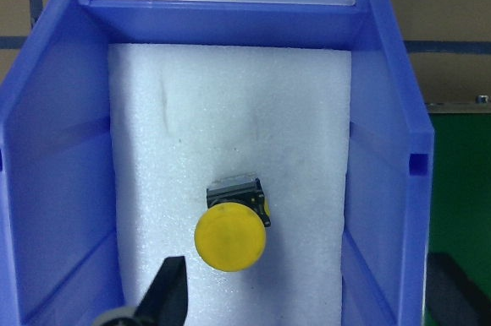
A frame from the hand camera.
Q1. A curtain is raised over the photo from its bottom edge. Which of the yellow button near column 230, row 230 or the white foam near column 204, row 114 gets covered first?
A1. the yellow button

Q2. A caption banner slides in from one edge of the photo. From which edge, top or bottom, must it come to cover the white foam near column 204, row 114 before the yellow button near column 230, row 230?
A2. top

